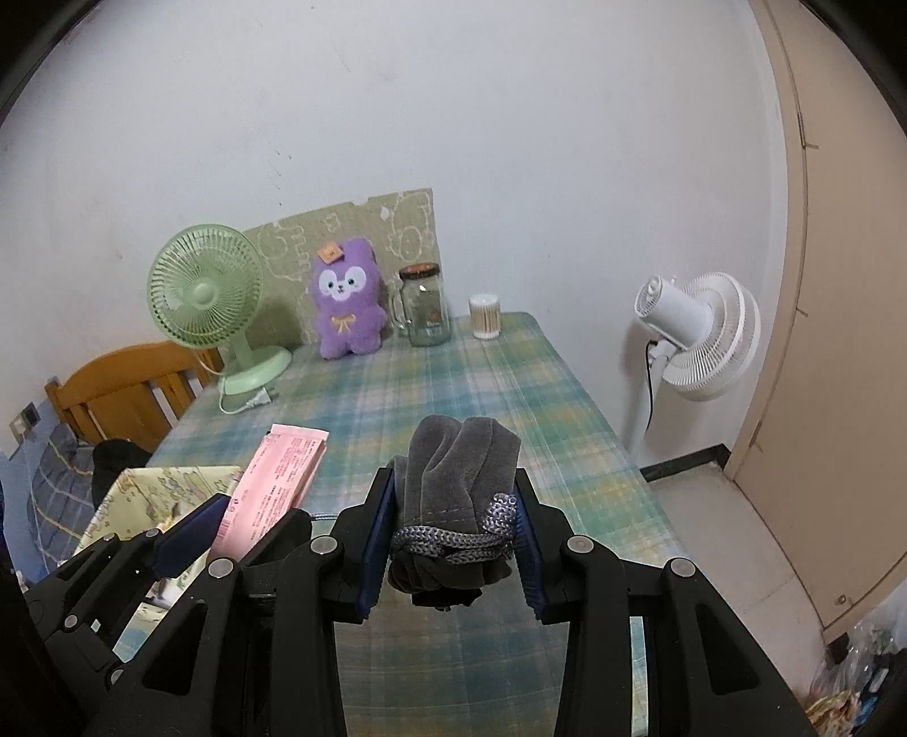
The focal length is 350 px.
### If a flashlight at the green desk fan were aimed straight at the dark grey drawstring pouch, which way across the photo would its beam point, left or right?
Right.

### If the two objects were slid sideways until they lined up along the camera's line of sight, which would be blocked from view, the green desk fan or the dark grey drawstring pouch?
The green desk fan.

### Should the robot plan a wider path for the dark grey drawstring pouch than for the purple plush toy?
No.

### If fog creeps into the image from the bottom edge, which of the green desk fan or the dark grey drawstring pouch is swallowed first?
The dark grey drawstring pouch.

### If an ultrasonic sensor beside the lens pinged both, which echo would return last: the pink packet near (275,482) or the purple plush toy?
The purple plush toy.

### On a mirror-reversed display of this view, which side of the green desk fan would the dark grey drawstring pouch show up on, right or left?
Left.

